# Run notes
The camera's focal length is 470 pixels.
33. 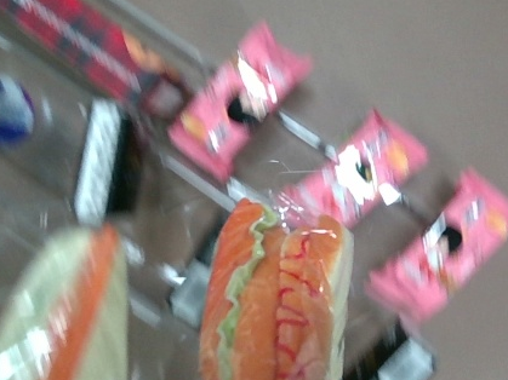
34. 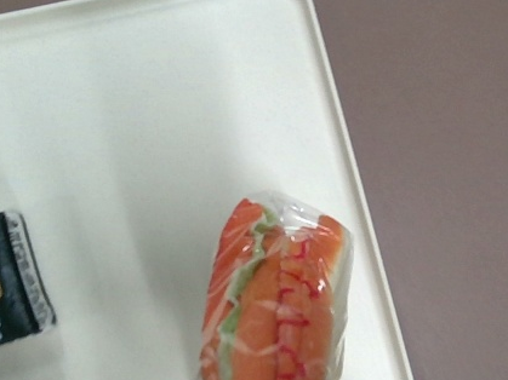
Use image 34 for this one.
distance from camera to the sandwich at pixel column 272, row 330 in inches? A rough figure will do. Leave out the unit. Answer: 5
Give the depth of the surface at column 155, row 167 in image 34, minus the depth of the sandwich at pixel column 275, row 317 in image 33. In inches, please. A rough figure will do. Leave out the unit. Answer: 7
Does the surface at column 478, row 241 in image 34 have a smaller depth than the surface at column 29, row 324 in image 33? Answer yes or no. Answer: No
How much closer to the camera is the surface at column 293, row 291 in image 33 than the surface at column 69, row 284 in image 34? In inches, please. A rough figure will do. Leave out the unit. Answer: 7
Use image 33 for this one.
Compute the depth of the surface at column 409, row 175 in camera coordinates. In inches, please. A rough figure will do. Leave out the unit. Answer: 17
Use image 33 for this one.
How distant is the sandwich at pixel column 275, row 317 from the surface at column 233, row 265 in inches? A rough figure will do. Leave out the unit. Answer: 1
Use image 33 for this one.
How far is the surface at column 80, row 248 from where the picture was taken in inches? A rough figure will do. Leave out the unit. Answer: 11
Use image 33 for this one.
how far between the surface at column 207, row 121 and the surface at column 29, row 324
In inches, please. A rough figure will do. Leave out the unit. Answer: 8
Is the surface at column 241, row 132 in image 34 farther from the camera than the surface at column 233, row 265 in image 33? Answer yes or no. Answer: Yes
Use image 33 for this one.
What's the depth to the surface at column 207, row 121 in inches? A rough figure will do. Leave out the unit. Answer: 15
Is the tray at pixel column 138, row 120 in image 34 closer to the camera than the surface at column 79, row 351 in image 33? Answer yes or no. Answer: No
